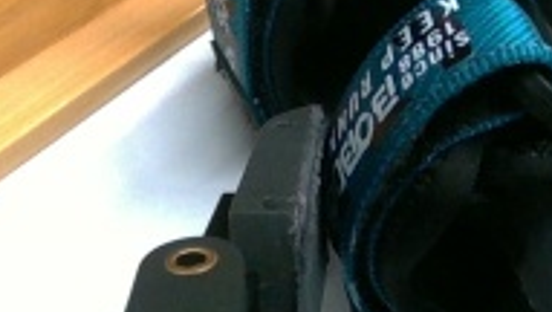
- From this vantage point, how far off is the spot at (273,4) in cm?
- Its depth is about 9.7 centimeters.
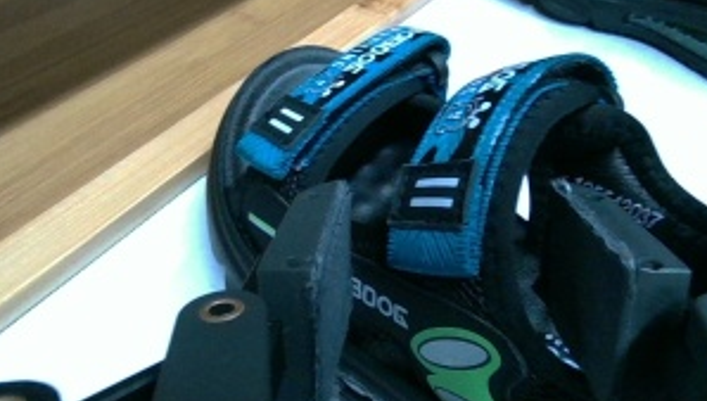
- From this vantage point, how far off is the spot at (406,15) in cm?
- Its depth is about 26.4 centimeters.
